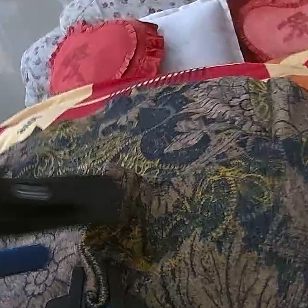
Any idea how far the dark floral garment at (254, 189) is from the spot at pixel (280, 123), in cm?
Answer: 7.3 cm
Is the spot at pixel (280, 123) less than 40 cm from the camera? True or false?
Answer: true
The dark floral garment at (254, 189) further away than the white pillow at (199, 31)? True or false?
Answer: false
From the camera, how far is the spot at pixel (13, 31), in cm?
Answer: 120.0 cm
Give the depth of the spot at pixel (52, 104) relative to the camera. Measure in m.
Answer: 0.532 m
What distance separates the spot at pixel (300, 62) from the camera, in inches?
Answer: 16.5 in
